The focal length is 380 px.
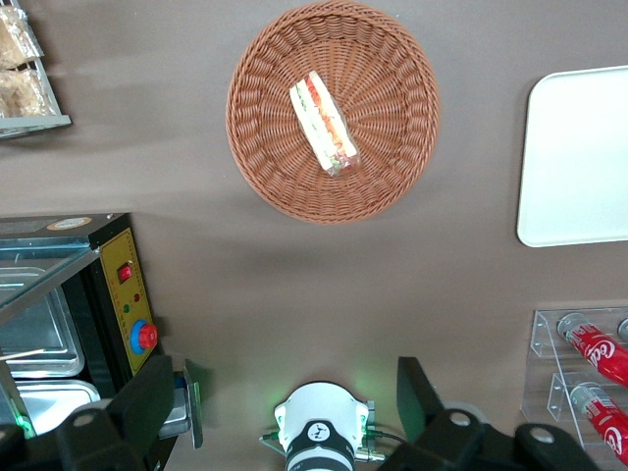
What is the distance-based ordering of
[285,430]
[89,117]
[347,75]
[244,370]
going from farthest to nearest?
[244,370] → [285,430] → [89,117] → [347,75]

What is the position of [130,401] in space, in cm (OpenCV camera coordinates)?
(-5.7, 4.9, 11.5)

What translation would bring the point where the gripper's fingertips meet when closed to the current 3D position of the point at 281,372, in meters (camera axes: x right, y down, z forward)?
(-0.058, 0.206, 0.582)

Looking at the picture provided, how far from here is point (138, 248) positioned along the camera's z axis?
66.0cm

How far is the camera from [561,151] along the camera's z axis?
0.575 metres

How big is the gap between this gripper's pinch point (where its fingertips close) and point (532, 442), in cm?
9.6

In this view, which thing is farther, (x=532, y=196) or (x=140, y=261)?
(x=140, y=261)

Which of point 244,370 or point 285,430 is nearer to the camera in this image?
point 285,430

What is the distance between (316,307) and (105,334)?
34.0 centimetres

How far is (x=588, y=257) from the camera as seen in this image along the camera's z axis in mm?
636

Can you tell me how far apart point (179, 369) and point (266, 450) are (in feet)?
0.886

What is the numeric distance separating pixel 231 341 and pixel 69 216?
0.353 metres

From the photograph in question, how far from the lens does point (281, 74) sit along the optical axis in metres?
0.539

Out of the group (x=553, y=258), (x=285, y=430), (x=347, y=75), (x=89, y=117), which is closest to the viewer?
(x=347, y=75)

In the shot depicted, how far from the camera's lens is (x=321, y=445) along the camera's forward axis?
2.007 ft

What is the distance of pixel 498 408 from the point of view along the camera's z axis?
75.8cm

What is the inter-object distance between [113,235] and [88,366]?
21.3 centimetres

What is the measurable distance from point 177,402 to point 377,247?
0.462 meters

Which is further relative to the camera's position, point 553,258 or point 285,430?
point 285,430

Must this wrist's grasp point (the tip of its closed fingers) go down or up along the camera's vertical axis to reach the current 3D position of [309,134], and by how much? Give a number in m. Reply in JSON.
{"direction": "up", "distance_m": 0.188}

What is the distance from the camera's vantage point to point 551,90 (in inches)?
21.44

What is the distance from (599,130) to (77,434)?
702mm

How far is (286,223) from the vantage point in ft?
2.078

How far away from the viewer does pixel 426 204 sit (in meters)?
0.614

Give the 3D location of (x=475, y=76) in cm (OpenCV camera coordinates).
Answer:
(22.8, -23.6, 54.3)

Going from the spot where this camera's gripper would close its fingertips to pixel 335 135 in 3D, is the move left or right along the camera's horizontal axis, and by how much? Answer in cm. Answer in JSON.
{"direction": "right", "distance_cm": 3.5}

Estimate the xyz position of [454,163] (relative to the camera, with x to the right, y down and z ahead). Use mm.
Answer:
(214, -120, 588)
